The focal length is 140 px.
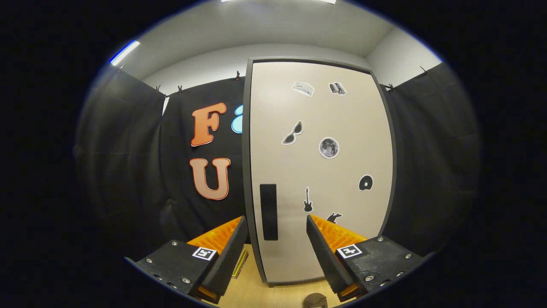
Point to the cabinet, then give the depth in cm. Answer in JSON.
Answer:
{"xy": [320, 171], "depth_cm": 29.1}

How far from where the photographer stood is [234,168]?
2.778 ft

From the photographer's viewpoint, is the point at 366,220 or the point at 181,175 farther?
the point at 181,175

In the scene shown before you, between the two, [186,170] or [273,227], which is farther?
[186,170]

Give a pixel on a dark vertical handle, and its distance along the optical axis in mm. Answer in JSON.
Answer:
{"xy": [269, 211], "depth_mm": 293}

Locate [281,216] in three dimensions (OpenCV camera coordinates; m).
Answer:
(0.010, 0.147, 0.295)

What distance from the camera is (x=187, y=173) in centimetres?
85.7

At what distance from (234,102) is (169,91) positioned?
1.076m

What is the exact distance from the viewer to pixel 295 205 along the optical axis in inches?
11.58

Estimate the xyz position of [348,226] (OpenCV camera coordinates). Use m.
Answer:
(0.183, 0.198, 0.288)

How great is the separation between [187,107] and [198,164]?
0.568 meters

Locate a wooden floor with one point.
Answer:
(252, 291)

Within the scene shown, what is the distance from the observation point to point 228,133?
0.866m

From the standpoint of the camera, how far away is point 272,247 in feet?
0.956

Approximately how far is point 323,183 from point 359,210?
137mm

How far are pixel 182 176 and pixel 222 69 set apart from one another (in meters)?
1.244

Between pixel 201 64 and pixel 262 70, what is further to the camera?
pixel 201 64

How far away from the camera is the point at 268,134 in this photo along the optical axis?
0.957ft

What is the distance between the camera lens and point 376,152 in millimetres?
281

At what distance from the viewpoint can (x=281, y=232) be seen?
0.293m
